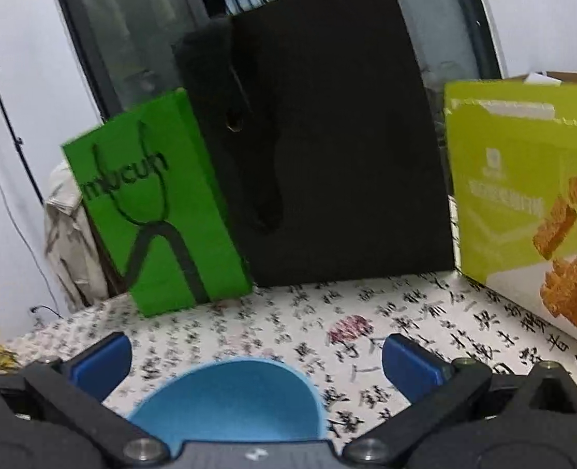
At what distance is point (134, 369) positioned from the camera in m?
0.42

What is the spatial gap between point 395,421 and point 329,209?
369 mm

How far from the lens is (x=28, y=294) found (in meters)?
1.53

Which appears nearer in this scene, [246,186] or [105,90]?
[246,186]

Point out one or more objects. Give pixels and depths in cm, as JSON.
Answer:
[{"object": "green bag", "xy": [159, 203], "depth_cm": 46.3}, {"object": "blue bowl", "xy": [229, 405], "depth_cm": 28.3}]

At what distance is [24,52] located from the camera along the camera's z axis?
1.40m

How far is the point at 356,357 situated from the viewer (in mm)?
341

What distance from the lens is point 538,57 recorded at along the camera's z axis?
2074 millimetres

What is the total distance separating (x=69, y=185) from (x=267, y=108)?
978mm

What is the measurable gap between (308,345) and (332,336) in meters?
0.03

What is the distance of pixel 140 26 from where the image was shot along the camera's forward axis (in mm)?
1708

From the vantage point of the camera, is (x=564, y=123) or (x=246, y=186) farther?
(x=246, y=186)

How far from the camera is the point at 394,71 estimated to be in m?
0.34

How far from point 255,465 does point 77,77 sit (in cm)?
205.6

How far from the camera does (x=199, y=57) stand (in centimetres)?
38.0

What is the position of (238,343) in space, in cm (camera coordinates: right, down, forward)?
(-5.4, 12.1, 41.6)

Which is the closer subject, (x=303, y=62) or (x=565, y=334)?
(x=565, y=334)

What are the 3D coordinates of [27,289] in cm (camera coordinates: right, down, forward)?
(-125.2, 26.1, 153.7)
